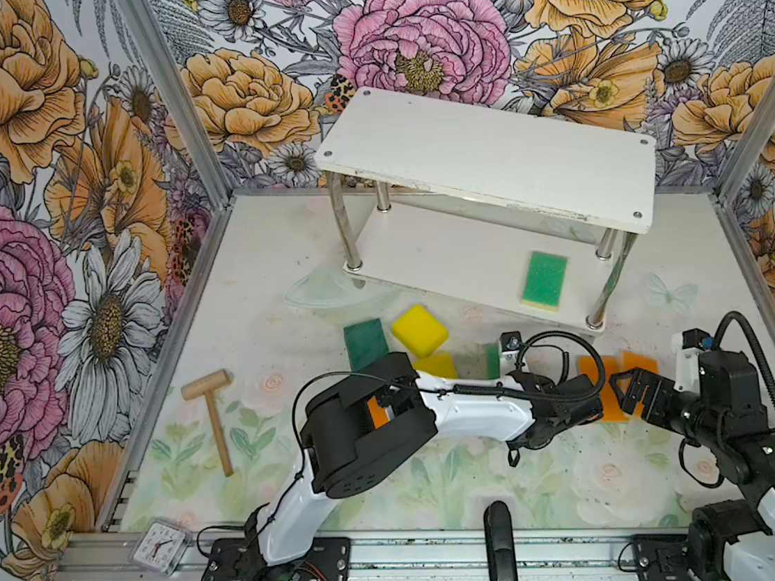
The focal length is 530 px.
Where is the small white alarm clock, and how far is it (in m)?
(161, 546), 0.754 m
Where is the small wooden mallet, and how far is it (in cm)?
(193, 387), 91.0 cm
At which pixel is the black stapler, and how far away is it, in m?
(498, 518), 0.764 m
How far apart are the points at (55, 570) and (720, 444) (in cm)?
90.9
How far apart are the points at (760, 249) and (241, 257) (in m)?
1.127
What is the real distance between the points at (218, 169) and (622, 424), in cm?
100.9
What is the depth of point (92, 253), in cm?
83.8
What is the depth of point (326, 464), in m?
0.497
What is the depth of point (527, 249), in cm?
105.2
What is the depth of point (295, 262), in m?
1.121
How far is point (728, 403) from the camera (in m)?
0.623
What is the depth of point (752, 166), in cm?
119.7
